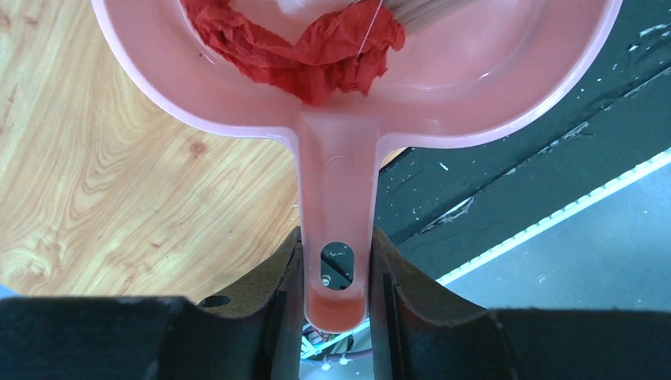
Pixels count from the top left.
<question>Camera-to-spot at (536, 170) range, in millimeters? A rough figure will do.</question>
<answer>254</answer>
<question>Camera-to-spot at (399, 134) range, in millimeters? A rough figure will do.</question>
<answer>106</answer>
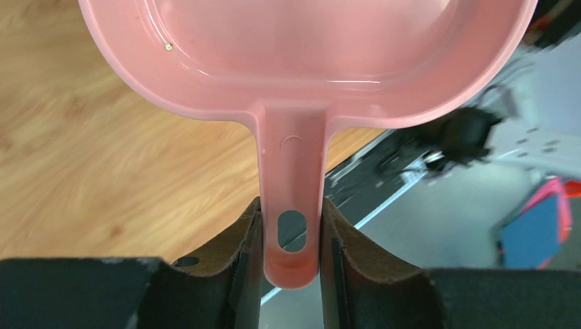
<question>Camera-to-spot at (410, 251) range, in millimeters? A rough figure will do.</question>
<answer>615</answer>
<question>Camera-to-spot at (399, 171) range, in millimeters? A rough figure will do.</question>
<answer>561</answer>
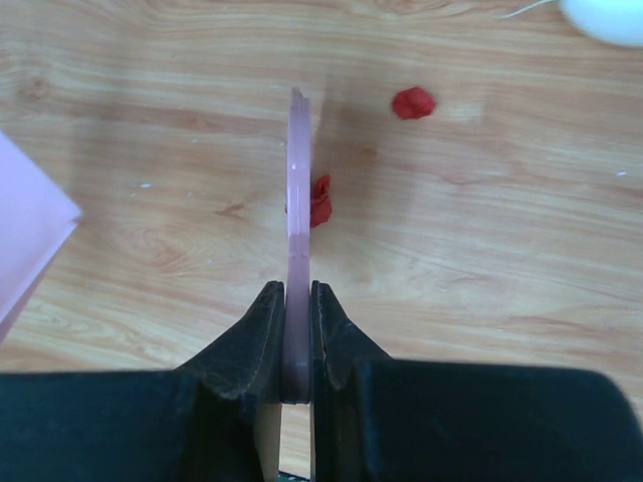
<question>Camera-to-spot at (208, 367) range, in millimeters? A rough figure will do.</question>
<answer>75</answer>
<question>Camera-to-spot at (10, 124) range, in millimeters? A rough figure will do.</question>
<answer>345</answer>
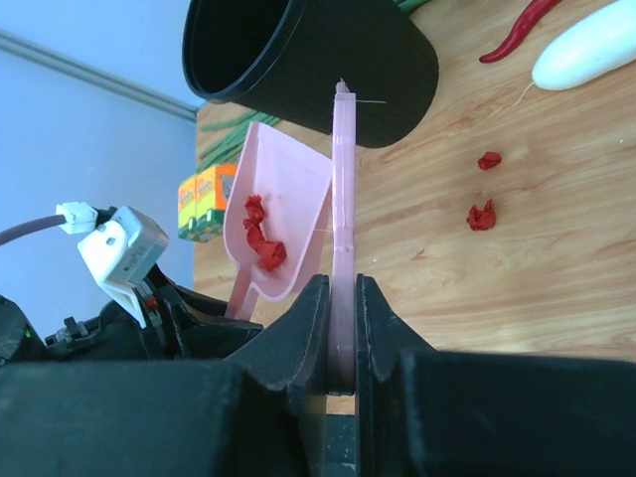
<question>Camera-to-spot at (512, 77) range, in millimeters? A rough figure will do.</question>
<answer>505</answer>
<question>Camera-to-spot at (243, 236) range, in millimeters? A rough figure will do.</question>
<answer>423</answer>
